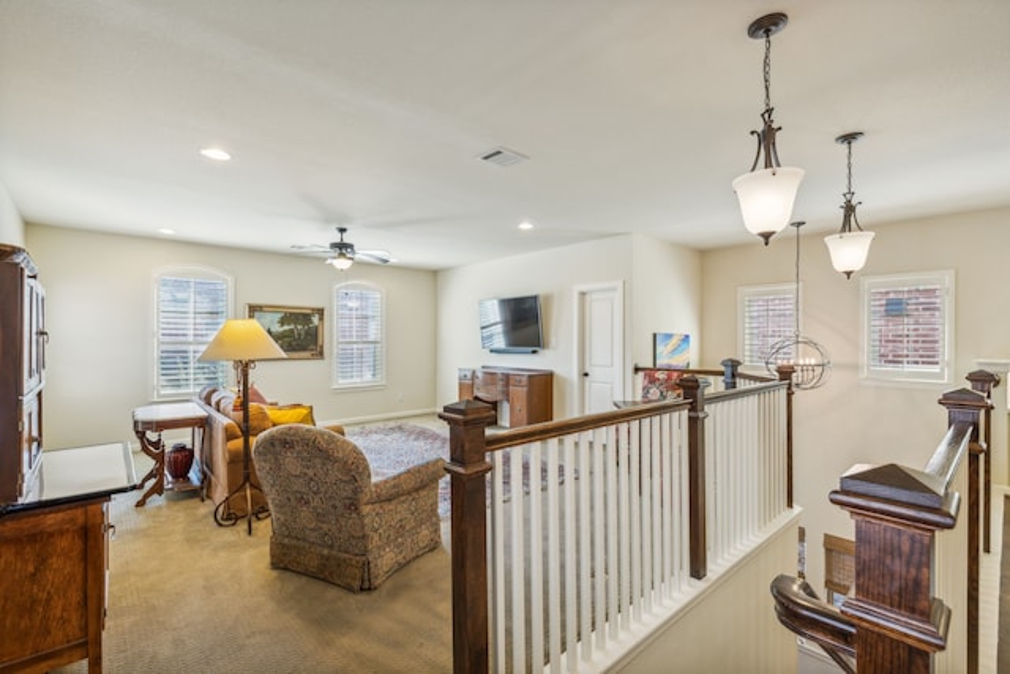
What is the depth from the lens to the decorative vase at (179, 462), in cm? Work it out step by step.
Edge pixels: (179, 442), (179, 480)
True span parallel to the image plane ≈ 34.5 cm
Apparent span = 480 - 442 = 38 px
Focal length ≈ 470 px
Distance = focal length · true span / apparent span = 470 · 34.5 / 38 = 426.7 cm
